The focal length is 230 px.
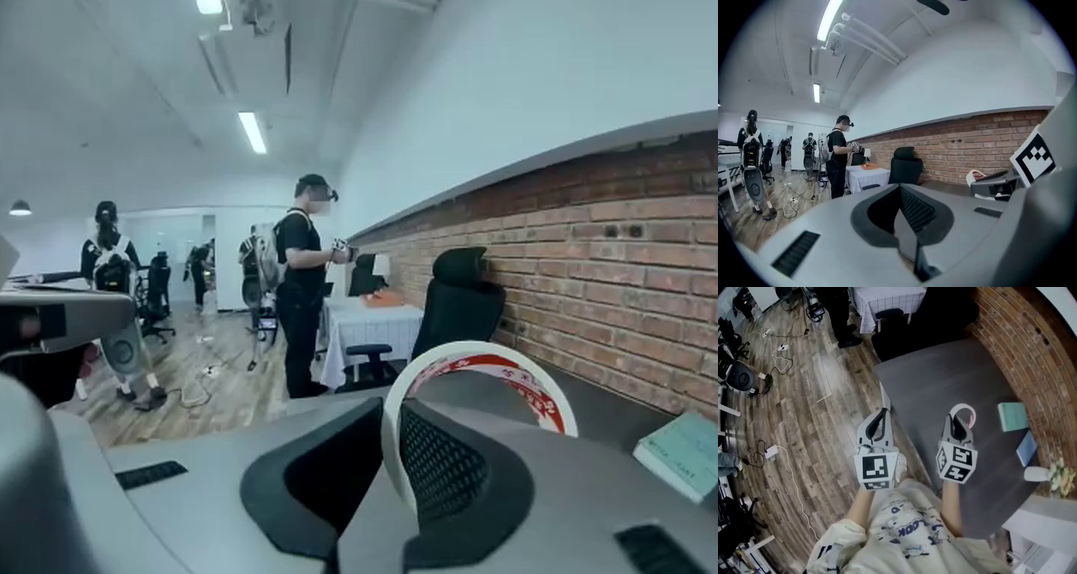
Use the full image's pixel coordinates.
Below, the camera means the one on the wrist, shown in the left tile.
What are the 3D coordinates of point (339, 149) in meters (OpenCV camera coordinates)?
(-0.416, -2.396, 3.664)

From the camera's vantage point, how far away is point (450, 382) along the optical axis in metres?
0.542

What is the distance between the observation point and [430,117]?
100.8 cm

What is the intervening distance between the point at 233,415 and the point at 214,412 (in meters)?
0.156

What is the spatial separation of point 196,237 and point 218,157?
1.732 metres

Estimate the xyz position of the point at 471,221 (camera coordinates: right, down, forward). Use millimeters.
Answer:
(522, -315, 964)

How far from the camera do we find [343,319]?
1.245 metres

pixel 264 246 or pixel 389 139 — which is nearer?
pixel 264 246

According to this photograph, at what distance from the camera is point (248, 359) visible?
7.443 ft

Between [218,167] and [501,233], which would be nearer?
[501,233]

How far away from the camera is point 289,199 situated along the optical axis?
413.8 centimetres

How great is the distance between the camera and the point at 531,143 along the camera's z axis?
0.479m

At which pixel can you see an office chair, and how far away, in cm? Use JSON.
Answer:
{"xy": [463, 295], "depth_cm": 87.2}

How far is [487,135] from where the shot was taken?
0.646 metres

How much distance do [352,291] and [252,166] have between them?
335.0 cm

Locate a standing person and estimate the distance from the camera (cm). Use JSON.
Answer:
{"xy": [302, 301], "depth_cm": 132.2}

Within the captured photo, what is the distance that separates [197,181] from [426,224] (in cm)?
448.3

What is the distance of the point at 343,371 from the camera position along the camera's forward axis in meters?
1.145

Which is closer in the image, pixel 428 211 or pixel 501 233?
pixel 501 233
